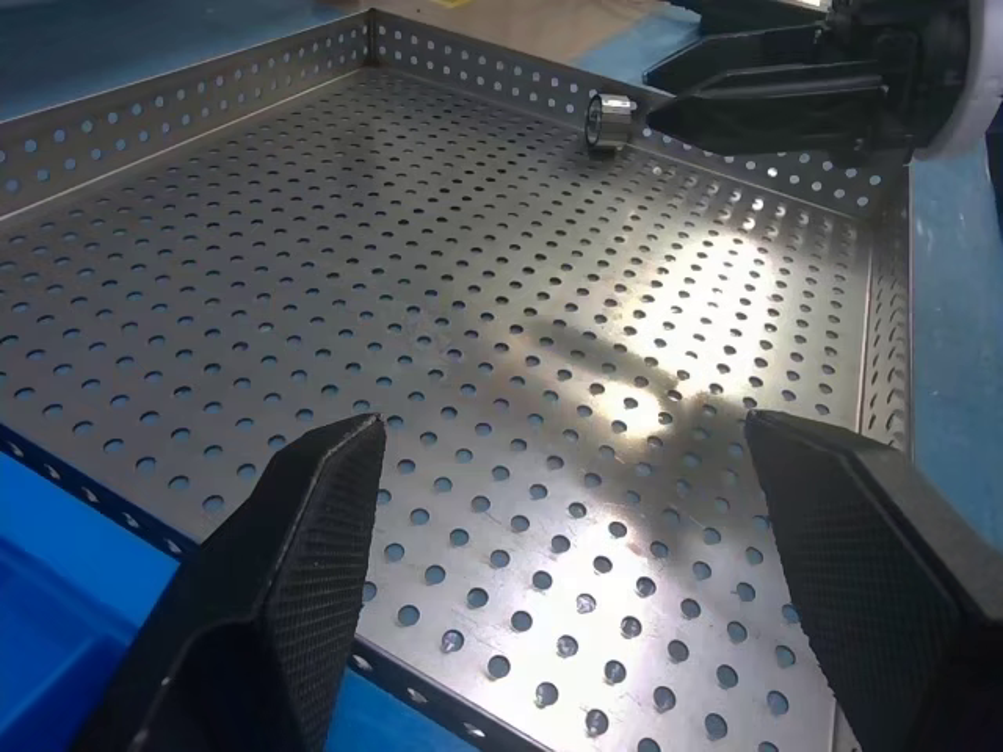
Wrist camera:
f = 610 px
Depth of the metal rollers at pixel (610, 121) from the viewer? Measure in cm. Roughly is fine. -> 40
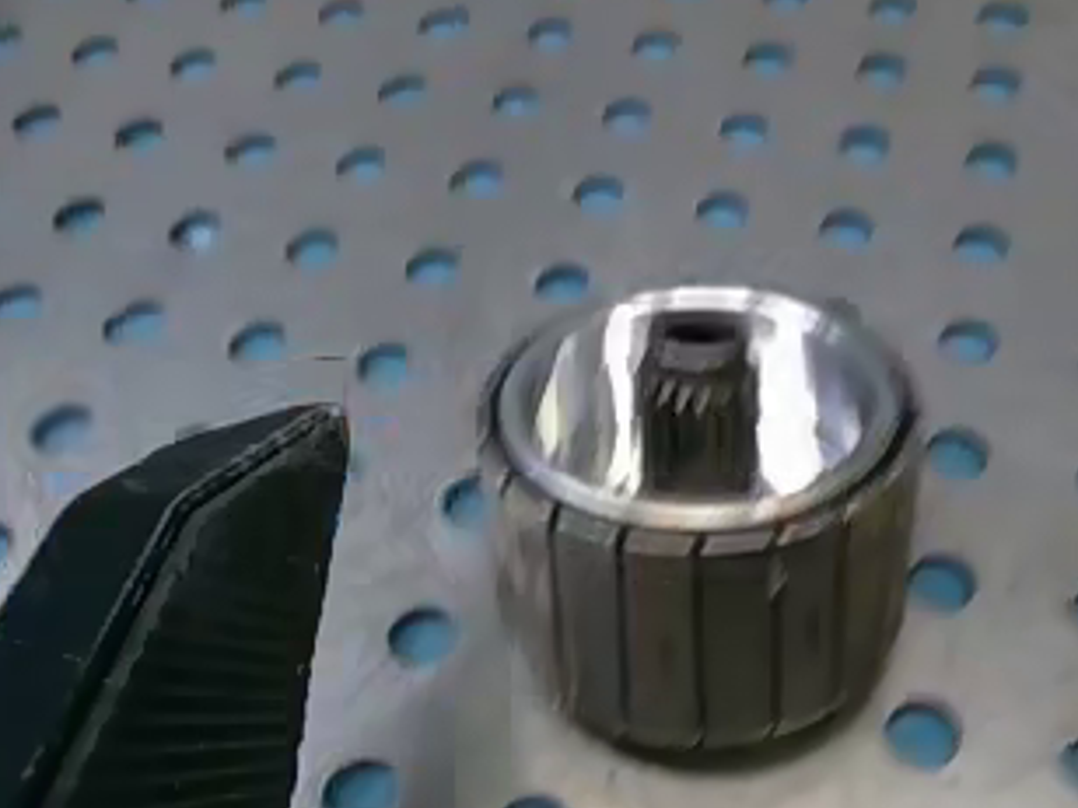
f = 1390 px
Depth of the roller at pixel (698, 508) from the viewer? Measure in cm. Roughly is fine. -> 11
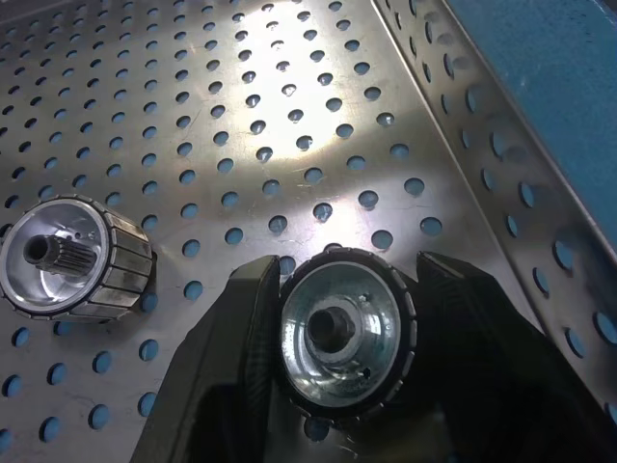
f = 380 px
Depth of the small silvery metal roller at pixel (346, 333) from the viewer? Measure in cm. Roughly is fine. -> 9
